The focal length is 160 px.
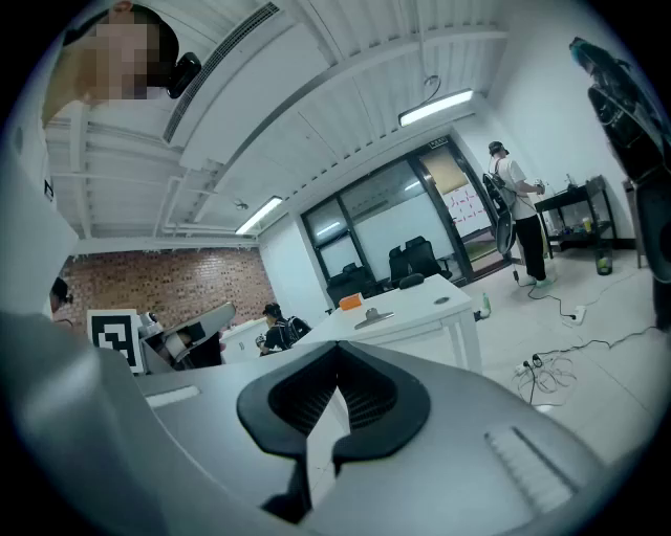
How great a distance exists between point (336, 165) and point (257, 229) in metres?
2.362

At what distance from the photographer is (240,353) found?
85.98 inches

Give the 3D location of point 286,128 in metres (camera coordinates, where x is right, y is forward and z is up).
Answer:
(-0.634, 1.631, 1.775)

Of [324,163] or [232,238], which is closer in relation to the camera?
[324,163]

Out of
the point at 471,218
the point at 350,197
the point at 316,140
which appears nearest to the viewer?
the point at 316,140

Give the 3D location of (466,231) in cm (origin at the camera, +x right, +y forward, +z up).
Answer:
(237.5, 237.4, 59.6)

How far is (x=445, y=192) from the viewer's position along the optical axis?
2451mm

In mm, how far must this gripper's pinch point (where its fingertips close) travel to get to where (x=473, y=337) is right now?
660

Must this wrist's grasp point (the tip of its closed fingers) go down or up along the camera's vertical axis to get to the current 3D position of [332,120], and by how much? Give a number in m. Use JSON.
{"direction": "up", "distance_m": 2.072}

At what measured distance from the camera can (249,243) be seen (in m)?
3.638

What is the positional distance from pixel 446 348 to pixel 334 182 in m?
3.207

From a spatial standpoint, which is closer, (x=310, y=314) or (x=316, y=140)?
(x=316, y=140)

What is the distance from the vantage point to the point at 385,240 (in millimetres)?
3027

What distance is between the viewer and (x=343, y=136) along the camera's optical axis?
2.139 meters

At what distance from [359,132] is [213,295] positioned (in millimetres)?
3929

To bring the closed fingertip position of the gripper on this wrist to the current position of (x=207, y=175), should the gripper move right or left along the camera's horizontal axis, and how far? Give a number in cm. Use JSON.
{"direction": "left", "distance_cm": 184.2}

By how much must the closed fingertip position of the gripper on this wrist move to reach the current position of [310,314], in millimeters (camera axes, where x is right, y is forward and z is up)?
(-548, 3339, -1077)

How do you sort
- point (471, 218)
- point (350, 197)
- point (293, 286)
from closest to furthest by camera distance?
point (471, 218)
point (350, 197)
point (293, 286)

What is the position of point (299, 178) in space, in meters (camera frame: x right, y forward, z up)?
(-0.706, 2.826, 1.682)

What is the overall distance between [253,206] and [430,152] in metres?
3.774

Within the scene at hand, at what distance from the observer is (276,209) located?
3519mm

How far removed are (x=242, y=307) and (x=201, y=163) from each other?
9.059 ft

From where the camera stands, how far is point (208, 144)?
3.537 feet

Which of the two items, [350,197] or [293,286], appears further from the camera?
[293,286]

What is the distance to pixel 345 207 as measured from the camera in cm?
329.0

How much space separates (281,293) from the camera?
12.376 feet

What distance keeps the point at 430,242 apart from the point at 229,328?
13.301ft
